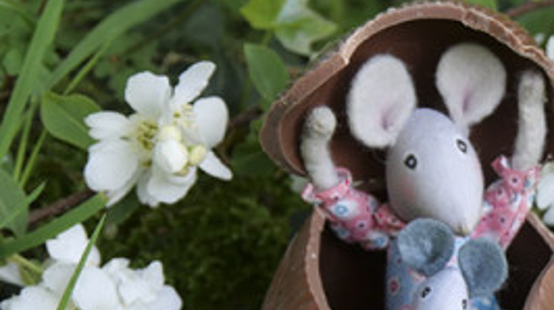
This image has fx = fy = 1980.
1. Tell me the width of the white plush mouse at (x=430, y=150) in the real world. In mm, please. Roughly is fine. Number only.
56
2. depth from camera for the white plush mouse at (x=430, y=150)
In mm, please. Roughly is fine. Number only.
451
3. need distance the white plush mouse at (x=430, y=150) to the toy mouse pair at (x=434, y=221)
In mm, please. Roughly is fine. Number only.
20
